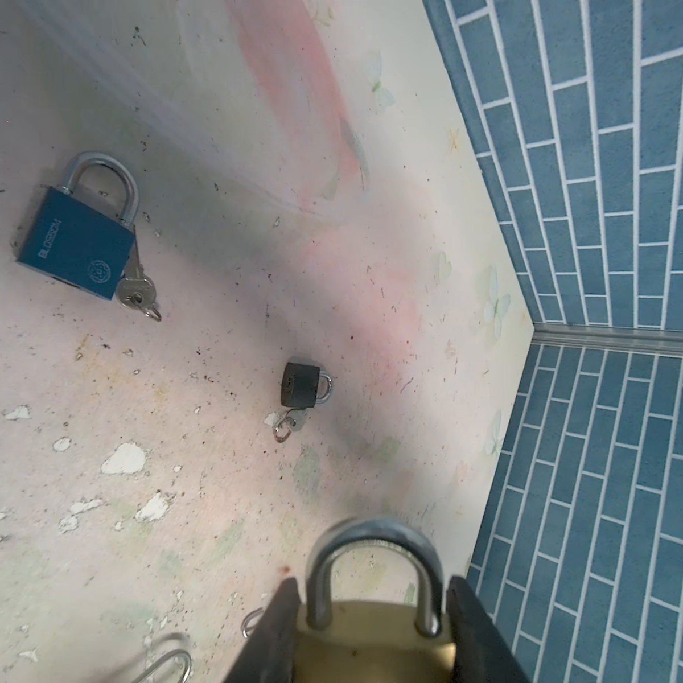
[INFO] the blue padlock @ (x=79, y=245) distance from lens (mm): 178
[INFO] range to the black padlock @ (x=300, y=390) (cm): 29.9
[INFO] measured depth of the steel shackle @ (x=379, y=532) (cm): 8.3
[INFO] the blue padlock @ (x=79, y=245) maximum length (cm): 6.4
